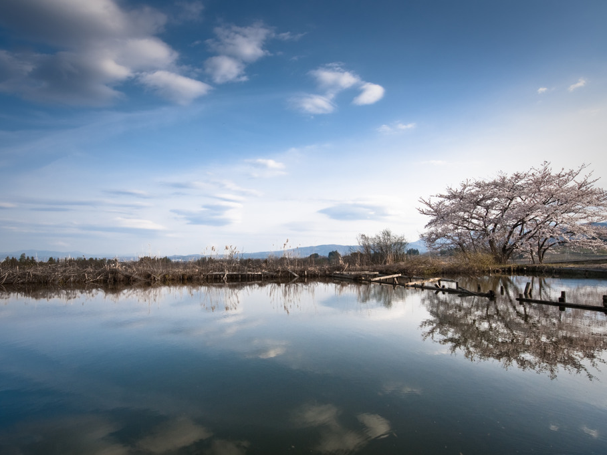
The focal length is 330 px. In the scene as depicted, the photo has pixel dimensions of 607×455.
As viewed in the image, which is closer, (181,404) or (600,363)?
(181,404)

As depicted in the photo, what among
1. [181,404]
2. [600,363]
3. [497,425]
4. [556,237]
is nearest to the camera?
[497,425]

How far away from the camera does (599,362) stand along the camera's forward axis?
502cm

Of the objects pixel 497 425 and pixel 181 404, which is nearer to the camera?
pixel 497 425

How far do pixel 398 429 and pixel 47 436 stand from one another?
366 centimetres

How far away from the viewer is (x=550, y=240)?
74.9ft

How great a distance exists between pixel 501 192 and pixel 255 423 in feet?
75.5

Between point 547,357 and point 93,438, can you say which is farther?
point 547,357

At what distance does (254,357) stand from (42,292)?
14.0m

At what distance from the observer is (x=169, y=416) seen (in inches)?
154

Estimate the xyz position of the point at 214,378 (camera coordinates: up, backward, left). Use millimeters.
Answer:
(-2248, -5004, 1315)

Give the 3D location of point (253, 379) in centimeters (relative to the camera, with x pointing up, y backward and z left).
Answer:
(-222, -490, 73)

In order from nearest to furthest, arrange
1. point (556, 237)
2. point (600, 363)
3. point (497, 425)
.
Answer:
point (497, 425) → point (600, 363) → point (556, 237)

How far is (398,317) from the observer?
879 centimetres

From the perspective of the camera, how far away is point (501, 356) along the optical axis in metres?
5.43

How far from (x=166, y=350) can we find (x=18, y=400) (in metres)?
2.30

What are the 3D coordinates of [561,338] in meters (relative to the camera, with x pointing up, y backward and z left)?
(-2.15, -6.21, -5.00)

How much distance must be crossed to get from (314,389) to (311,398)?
26 cm

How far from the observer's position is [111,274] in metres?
19.1

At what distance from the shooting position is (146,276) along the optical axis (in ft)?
65.6

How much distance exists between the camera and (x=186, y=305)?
38.0 feet

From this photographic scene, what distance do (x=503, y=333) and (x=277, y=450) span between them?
571 cm

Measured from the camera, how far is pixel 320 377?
4.87 meters
